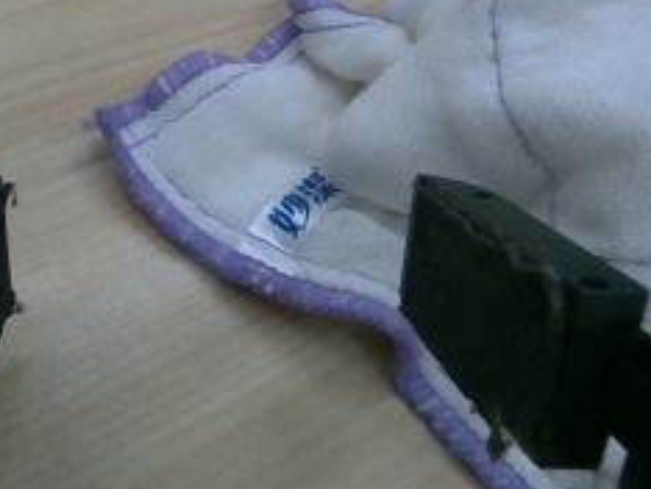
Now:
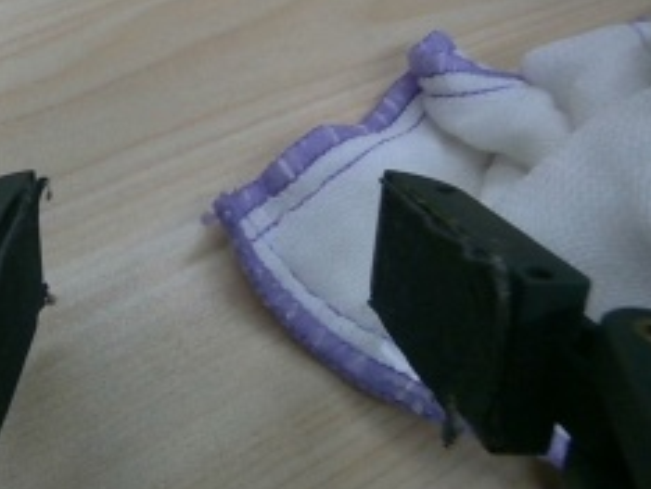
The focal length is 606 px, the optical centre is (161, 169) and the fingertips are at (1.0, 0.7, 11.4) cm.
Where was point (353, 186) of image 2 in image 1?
[227, 103]
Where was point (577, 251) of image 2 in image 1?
[404, 145]
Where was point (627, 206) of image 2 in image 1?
[441, 101]
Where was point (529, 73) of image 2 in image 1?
[389, 13]
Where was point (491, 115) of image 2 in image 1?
[352, 45]
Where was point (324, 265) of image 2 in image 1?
[194, 170]
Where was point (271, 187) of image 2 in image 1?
[151, 103]
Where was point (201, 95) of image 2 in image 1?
[97, 27]
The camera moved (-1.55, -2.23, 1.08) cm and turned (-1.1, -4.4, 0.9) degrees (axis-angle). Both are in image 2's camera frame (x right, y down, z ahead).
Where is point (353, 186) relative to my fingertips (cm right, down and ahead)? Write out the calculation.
In image 1: (227, 103)
Lens distortion: small
Without the rotation = (227, 103) rotated by (1.1, 4.4, -0.9) degrees = (274, 89)
Parallax in y = 89 - 186 = -97 px
Pixels from centre = 89 - 169 = -80 px
Depth = (focal length * move down - pixels from centre * move ahead) / parallax = (606 * (-2.23) - (-80) * 1.08) / (-97) = (-1351.38 - (-86.4)) / (-97) = -1264.98 / (-97) = 13.0 cm
Right of the camera = (x - centre x) * depth / focal length = (353 - 161) * 13.0 / 606 = 4.1 cm
Down from the camera = (y - centre y) * depth / focal length = (186 - 169) * 13.0 / 606 = 0.4 cm
From the fingertips = (right, down, depth) - fingertips = (4.1, 0.4, 13.0) - (1.0, 0.7, 11.4) = (3.1, -0.3, 1.6) cm
Would the fingertips close on that exact spot? no
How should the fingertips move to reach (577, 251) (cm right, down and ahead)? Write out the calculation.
In image 1: (404, 145)
Lens distortion: small
Without the rotation = (404, 145) rotated by (1.1, 4.4, -0.9) degrees = (460, 128)
Parallax in y = 128 - 251 = -123 px
Pixels from centre = 128 - 169 = -41 px
Depth = (focal length * move down - pixels from centre * move ahead) / parallax = (606 * (-2.23) - (-41) * 1.08) / (-123) = (-1351.38 - (-44.28)) / (-123) = -1307.1 / (-123) = 10.6 cm
Right of the camera = (x - centre x) * depth / focal length = (577 - 161) * 10.6 / 606 = 7.3 cm
Down from the camera = (y - centre y) * depth / focal length = (251 - 169) * 10.6 / 606 = 1.4 cm
From the fingertips = (right, down, depth) - fingertips = (7.3, 1.4, 10.6) - (1.0, 0.7, 11.4) = (6.3, 0.7, -0.8) cm
Would the fingertips close on that exact spot? no
